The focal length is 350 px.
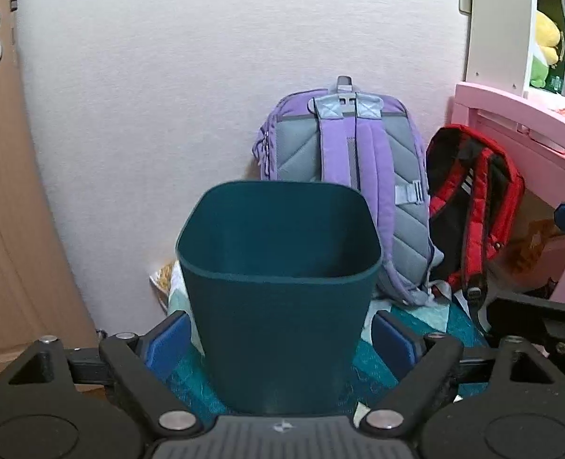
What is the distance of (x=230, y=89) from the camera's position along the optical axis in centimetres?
65.7

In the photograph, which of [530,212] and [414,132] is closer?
[414,132]

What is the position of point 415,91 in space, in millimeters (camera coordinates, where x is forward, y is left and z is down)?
(727, -303, -314)

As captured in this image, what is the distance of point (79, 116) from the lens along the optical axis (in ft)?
2.001

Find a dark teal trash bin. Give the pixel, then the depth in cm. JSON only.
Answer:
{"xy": [278, 295], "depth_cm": 32.8}

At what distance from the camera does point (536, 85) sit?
0.571 meters

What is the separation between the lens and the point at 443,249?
0.672 m

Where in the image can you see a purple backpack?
(352, 182)

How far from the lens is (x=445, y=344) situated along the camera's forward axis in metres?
0.089

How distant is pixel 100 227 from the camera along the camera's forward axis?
2.447 ft

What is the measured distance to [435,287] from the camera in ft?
2.178

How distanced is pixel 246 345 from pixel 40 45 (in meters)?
0.673

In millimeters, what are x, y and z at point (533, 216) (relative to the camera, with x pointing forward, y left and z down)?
(858, -741, -39)

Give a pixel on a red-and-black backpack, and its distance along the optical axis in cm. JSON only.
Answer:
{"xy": [470, 209], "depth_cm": 64.2}

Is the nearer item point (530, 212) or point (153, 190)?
point (153, 190)

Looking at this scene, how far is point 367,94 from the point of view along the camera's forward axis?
2.085 ft

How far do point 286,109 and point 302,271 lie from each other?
0.293 metres

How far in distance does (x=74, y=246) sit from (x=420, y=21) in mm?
953

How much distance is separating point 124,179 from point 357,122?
49.2 cm

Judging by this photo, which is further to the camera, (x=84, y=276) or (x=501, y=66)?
(x=84, y=276)
